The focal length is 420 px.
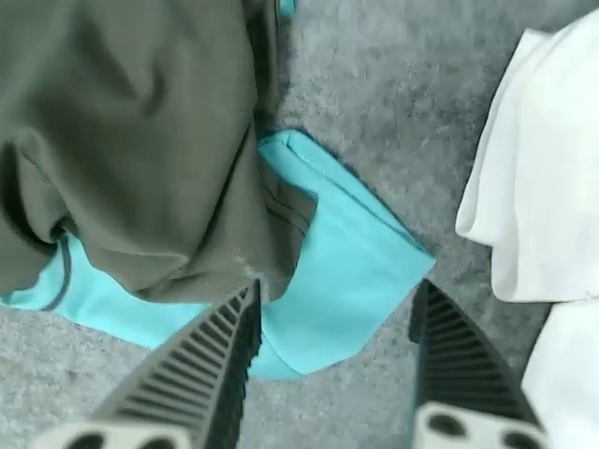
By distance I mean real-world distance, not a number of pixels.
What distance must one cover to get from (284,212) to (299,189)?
0.02 metres

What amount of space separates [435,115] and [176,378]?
18.2 cm

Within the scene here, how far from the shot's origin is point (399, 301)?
23.0 cm

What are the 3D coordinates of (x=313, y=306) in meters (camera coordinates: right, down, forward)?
(0.008, 0.043, 0.226)

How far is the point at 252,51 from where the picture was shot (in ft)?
0.57

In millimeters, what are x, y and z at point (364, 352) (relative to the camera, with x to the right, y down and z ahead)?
(38, 73, 245)

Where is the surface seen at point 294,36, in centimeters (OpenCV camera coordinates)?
(-0.2, -9.2, 20.7)

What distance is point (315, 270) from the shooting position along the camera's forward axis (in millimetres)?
227

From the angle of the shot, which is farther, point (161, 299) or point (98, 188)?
point (161, 299)

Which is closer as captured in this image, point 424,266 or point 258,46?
point 258,46

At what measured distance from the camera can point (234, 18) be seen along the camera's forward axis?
170 mm

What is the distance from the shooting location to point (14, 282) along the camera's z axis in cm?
18.3

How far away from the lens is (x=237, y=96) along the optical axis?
0.17 metres

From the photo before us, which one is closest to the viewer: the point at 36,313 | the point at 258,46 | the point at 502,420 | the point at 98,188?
the point at 502,420

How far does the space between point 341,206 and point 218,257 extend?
0.07 m

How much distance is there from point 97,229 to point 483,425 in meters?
0.14

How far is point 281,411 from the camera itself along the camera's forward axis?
0.25 metres

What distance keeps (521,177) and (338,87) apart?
0.10m

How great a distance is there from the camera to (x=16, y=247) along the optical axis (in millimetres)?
166

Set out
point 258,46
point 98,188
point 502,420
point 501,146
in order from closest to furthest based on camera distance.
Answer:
point 502,420, point 98,188, point 258,46, point 501,146

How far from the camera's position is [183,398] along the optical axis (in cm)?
8.2

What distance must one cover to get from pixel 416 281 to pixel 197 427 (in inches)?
6.75

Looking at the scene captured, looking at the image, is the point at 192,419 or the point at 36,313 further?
the point at 36,313
